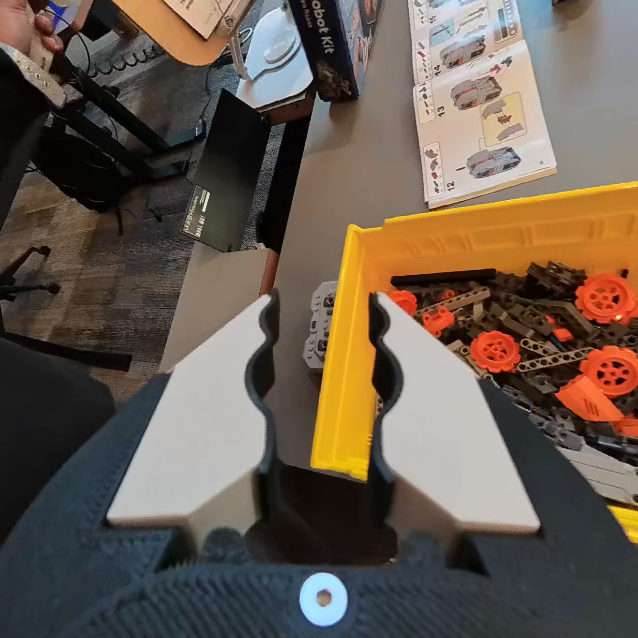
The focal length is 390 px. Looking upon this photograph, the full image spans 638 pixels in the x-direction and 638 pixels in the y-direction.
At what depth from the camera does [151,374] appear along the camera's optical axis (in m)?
1.68

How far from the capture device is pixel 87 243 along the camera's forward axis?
233.9 centimetres

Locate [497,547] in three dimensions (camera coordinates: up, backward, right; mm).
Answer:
(-35, -58, 27)

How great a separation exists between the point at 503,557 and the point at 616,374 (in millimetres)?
296

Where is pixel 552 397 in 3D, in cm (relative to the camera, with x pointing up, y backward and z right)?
(-6.3, -30.2, 18.5)

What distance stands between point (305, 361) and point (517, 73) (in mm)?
384

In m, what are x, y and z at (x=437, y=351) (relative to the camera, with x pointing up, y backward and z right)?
(-0.009, -0.100, 0.031)

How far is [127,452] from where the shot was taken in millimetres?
74

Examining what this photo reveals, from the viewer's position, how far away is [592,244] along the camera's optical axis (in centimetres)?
30.4

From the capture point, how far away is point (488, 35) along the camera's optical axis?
46.7 centimetres

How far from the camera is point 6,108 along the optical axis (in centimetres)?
39.8

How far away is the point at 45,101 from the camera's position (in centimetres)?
42.4

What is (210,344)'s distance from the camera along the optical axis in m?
0.10

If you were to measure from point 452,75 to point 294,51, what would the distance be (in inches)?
12.51

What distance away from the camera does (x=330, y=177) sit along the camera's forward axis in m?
0.53
